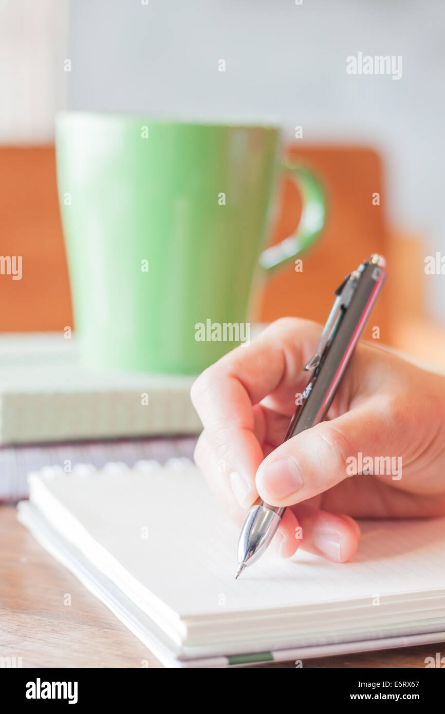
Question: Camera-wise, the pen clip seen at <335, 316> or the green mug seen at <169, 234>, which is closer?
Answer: the pen clip

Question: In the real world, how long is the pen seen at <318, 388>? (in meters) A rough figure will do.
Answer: 0.12 m

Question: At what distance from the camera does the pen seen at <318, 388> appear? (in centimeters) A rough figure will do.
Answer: 45 cm

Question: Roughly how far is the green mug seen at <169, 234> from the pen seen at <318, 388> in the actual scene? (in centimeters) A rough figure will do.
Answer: 16 cm

